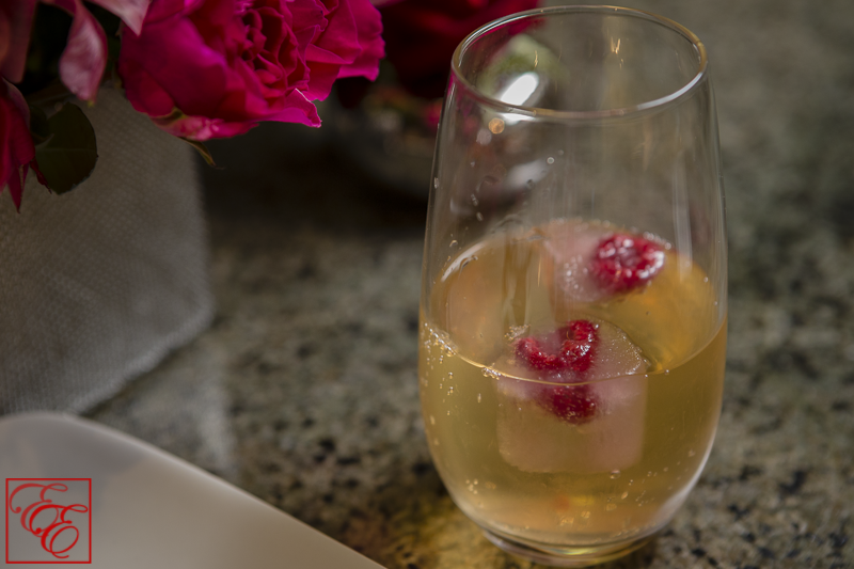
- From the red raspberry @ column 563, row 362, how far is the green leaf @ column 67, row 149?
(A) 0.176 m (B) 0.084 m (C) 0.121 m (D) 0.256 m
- C
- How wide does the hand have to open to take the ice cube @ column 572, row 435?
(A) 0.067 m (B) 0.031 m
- B
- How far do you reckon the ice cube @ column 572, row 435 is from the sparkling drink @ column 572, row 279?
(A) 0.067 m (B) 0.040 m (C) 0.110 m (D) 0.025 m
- B
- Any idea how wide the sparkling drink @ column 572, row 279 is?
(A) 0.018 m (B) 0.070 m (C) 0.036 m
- B
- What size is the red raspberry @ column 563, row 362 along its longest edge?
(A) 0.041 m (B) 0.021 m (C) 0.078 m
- B
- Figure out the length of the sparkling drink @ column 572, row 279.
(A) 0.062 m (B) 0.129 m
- B
